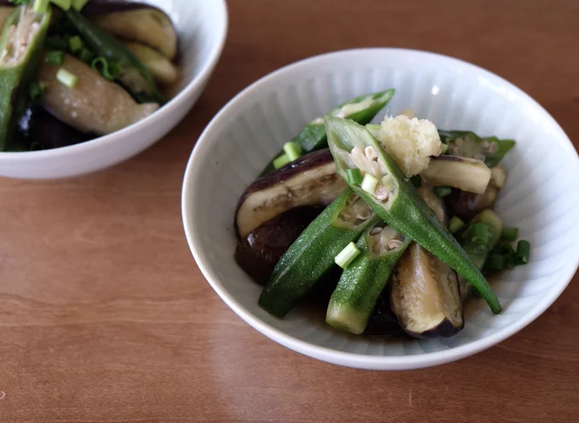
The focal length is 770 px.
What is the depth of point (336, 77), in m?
0.303
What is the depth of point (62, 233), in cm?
29.4
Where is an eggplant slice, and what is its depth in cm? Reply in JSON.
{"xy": [426, 288], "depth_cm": 23.5}
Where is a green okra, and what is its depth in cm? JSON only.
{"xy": [404, 205], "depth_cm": 23.6}
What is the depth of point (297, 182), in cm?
25.4
